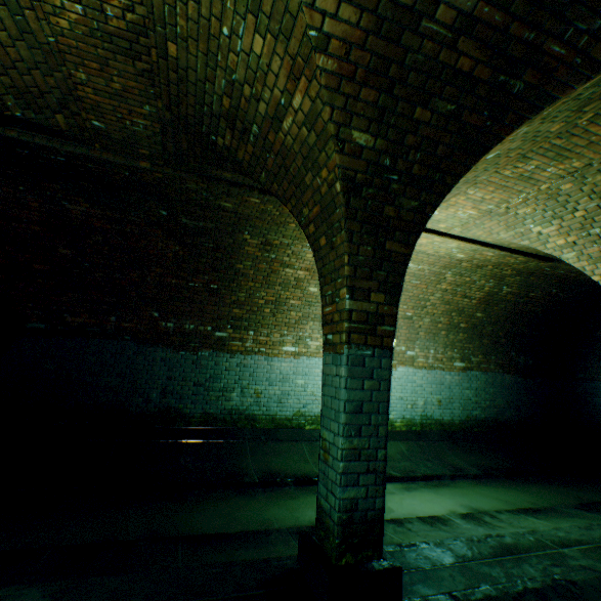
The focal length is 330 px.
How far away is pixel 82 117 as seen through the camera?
3.90 metres

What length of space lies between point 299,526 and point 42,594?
2759mm

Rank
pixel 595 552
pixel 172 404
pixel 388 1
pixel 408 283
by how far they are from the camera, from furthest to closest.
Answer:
pixel 408 283
pixel 172 404
pixel 595 552
pixel 388 1

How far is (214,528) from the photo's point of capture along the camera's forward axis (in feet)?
13.7

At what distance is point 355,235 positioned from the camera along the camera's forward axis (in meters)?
2.76

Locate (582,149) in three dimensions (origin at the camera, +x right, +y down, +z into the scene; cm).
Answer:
(325, -173, 385)

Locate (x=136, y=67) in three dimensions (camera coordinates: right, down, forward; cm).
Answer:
(-157, -223, 319)

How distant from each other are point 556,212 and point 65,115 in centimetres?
668

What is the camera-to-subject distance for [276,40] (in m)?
2.37

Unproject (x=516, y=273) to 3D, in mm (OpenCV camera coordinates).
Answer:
(5394, -648, 8233)

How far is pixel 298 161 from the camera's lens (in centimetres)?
303

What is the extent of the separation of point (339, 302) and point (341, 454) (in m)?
1.22

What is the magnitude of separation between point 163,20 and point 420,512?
6859 mm

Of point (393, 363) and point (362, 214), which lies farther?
point (393, 363)

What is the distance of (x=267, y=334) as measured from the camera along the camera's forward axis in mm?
7554

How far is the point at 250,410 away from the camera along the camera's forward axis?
7211 mm

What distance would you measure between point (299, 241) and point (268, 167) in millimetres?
3314

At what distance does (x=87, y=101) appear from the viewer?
12.1 feet

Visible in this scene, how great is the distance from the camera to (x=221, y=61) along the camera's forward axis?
112 inches

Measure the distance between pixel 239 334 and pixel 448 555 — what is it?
17.6ft

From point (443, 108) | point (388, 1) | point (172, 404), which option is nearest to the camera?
point (388, 1)

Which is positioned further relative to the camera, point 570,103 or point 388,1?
point 570,103

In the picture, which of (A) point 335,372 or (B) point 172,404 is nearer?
(A) point 335,372
